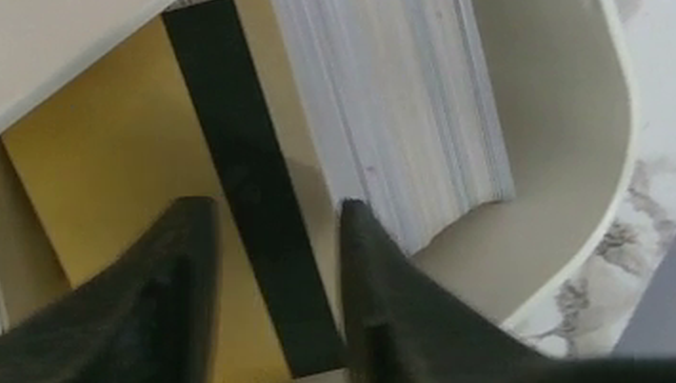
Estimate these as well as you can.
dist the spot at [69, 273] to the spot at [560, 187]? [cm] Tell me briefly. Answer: ~10 cm
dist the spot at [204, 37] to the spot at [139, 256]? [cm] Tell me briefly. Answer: ~5 cm
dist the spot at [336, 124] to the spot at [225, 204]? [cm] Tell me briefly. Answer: ~3 cm
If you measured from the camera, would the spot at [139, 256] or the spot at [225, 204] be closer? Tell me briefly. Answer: Looks like the spot at [139, 256].
